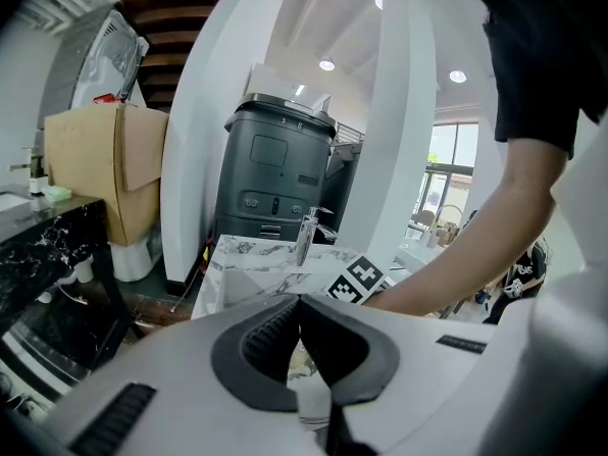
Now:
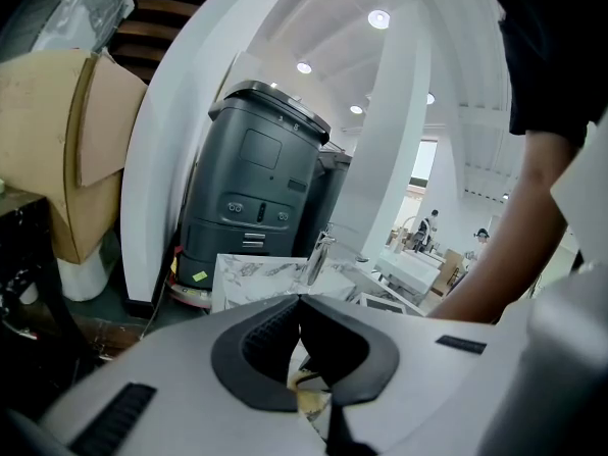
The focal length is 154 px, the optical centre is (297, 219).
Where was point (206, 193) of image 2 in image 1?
[227, 192]
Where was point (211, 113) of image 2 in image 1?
[226, 126]
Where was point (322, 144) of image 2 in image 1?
[332, 137]
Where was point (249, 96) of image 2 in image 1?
[254, 106]
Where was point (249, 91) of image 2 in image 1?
[252, 102]
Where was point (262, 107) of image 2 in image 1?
[267, 114]
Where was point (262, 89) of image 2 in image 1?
[262, 99]
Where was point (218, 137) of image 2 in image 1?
[233, 145]
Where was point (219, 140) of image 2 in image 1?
[234, 147]
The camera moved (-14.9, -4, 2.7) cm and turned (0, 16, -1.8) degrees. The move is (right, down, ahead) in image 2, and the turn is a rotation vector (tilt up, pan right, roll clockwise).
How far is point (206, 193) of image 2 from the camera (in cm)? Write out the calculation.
Match in image 1: (227, 192)
Lens distortion: too large to triangulate
Depth ~ 53.8 cm
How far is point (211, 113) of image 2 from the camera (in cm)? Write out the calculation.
Match in image 1: (226, 126)
Lens distortion: too large to triangulate
Depth ~ 51.6 cm
